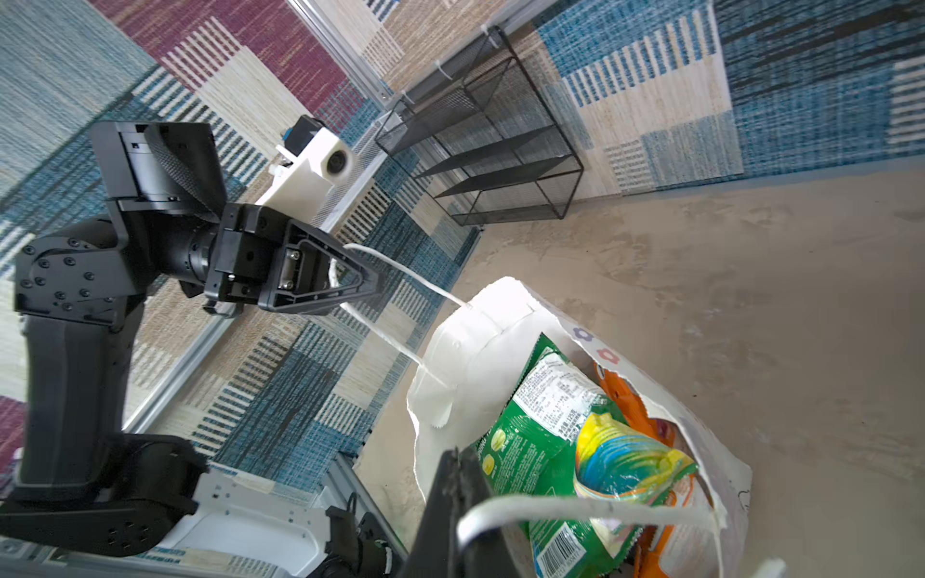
Would the white label @ (557, 396) go between two walls 100 mm apart?
Answer:
yes
Please report the distance between the lens and the green packet @ (560, 444). [mm]
Answer:
Seen from the camera, the green packet @ (560, 444) lies at a depth of 229 mm.
What is the distance between the camera and the white label @ (557, 396) (mm)?
Answer:
In this image, the depth of the white label @ (557, 396) is roughly 244 mm.
Could you tell me how far apart the white label @ (557, 396) and the green packet @ (560, 444) really are (mm)?
Answer:
A straight line from the white label @ (557, 396) to the green packet @ (560, 444) would be 31 mm long.
